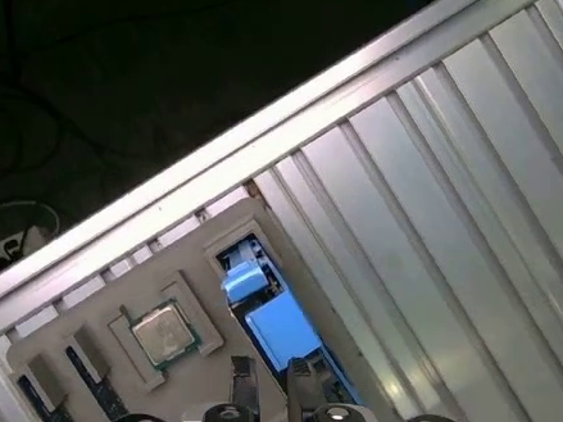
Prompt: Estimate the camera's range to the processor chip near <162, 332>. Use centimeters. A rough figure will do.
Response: Roughly 34 centimeters

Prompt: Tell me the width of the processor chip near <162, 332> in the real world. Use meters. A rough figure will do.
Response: Roughly 0.03 meters

